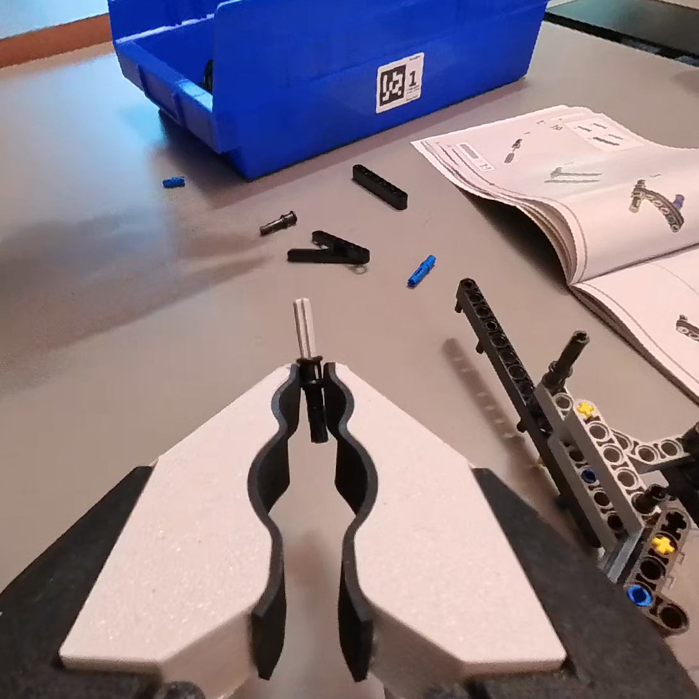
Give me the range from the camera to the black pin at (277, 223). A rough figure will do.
13in
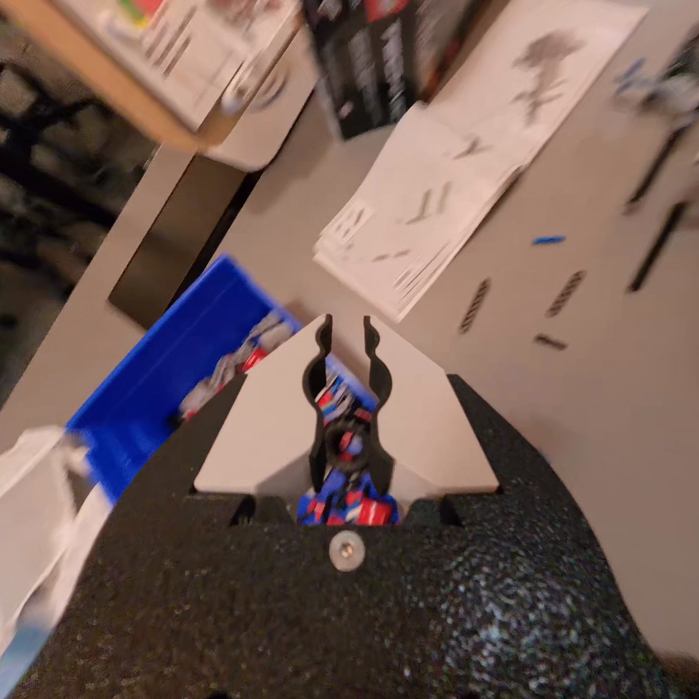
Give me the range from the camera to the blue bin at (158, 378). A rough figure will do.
11in
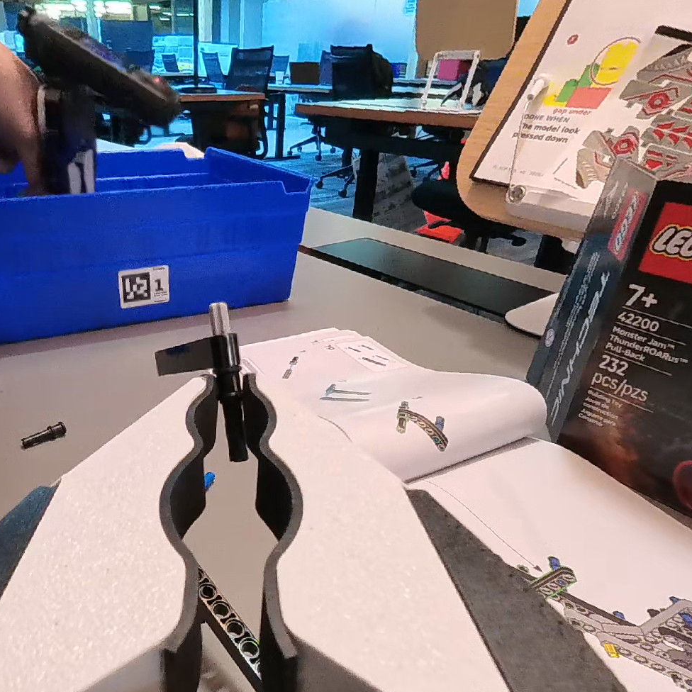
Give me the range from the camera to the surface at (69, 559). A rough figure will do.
3in
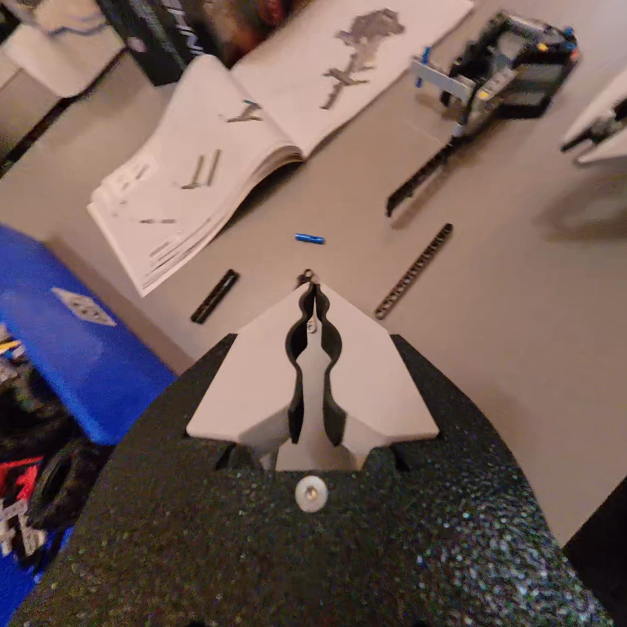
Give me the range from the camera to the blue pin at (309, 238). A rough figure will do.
8in
